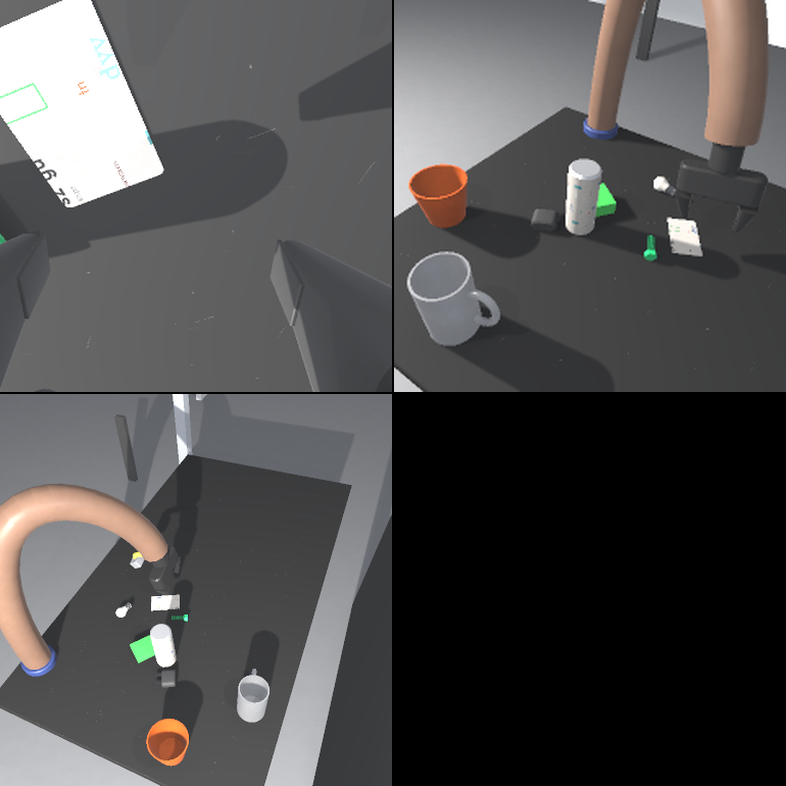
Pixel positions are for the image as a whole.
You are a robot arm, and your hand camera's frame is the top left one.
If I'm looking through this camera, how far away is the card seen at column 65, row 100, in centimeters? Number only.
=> 13.3
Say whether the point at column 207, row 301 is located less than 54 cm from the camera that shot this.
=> Yes.
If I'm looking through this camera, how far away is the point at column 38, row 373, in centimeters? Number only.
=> 25.6
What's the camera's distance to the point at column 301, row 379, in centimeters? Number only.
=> 35.0
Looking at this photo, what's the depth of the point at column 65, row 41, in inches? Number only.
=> 4.7
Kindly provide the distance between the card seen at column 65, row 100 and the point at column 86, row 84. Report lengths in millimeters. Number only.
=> 12
